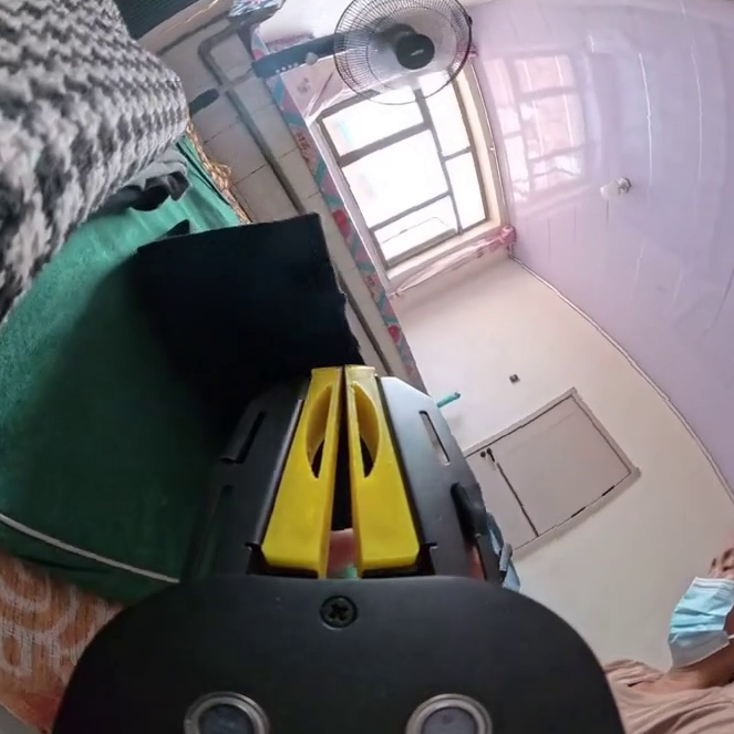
Is point (423, 258) at a shallower depth than point (598, 290)? Yes or no?
no
Find the difference in distance from the camera, point (457, 142) versus point (443, 527). Use m.
3.41 m
Judging by depth only, is point (589, 210) nearer to the viewer than point (548, 341)? Yes or no?
yes
How far do you reckon point (548, 341) is from point (592, 374)? Use m.
0.74 m
